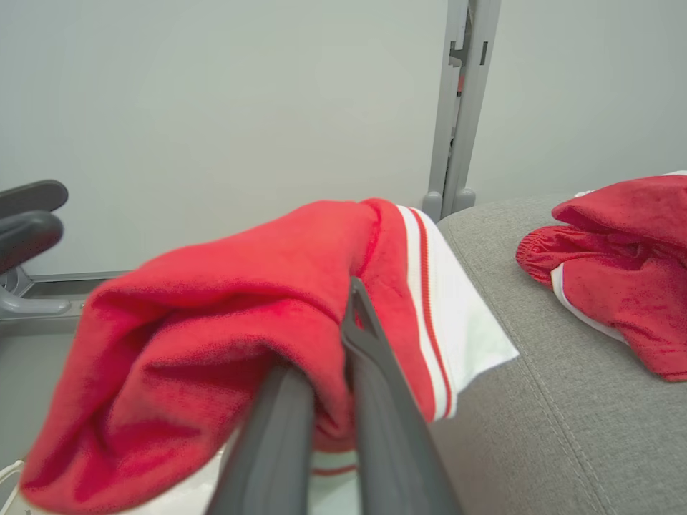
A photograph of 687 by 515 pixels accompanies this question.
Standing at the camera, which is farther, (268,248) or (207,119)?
(207,119)

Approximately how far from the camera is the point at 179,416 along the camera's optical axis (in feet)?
0.24

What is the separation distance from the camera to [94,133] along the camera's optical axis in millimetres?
607

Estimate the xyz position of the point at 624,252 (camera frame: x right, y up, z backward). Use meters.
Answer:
(0.217, 0.004, -0.280)

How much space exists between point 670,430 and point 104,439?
0.941 ft

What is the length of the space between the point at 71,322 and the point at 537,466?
0.93 meters

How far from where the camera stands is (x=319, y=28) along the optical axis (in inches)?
21.58

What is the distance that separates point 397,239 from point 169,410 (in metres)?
0.09

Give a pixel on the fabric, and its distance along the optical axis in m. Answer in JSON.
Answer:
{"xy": [222, 314], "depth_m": 0.079}

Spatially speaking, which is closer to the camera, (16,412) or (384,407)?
(384,407)

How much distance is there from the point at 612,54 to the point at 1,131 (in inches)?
42.77

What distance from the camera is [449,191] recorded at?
730mm

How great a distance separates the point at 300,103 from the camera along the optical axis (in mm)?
610

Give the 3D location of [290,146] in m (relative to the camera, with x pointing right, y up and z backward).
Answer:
(-0.099, 0.208, -0.652)

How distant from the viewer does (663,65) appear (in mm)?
606

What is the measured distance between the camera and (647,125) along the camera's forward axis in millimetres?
669

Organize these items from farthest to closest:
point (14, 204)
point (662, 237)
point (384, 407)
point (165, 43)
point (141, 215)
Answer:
point (141, 215)
point (165, 43)
point (662, 237)
point (14, 204)
point (384, 407)

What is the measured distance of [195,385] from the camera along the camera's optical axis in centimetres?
7.7
